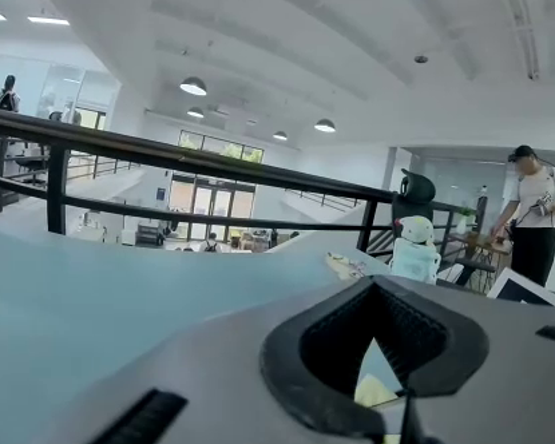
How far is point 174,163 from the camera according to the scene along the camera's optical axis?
655 mm

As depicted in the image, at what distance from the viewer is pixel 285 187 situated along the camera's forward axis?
2.820 ft

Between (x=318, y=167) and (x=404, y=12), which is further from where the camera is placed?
(x=318, y=167)

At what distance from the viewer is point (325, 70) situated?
3824 millimetres

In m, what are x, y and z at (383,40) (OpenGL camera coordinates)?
(1.798, 3.307, -2.351)

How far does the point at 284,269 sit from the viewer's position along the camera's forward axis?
0.561 metres

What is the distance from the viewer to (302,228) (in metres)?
0.953

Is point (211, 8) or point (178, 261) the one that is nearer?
point (178, 261)

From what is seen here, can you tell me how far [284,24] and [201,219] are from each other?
13.506ft

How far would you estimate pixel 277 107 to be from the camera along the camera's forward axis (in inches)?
245.30

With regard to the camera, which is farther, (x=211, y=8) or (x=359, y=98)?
(x=359, y=98)

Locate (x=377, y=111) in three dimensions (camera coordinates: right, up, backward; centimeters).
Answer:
(258.4, 289.5, -426.3)

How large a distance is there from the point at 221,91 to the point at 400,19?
5.709 meters

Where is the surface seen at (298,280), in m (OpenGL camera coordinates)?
(0.050, -0.148, -0.508)

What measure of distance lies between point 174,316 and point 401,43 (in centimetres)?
449.4

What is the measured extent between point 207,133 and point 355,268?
7574 millimetres

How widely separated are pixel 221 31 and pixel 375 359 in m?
5.084

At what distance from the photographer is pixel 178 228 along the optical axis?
25.332ft

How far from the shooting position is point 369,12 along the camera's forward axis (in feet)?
6.041

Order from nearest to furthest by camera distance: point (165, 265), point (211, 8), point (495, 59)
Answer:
point (165, 265) → point (495, 59) → point (211, 8)

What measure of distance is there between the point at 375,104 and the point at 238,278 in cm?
569.3

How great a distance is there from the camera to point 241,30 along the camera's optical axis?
3.063 metres

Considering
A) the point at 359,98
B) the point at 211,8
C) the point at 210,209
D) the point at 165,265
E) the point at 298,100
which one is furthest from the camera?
the point at 210,209
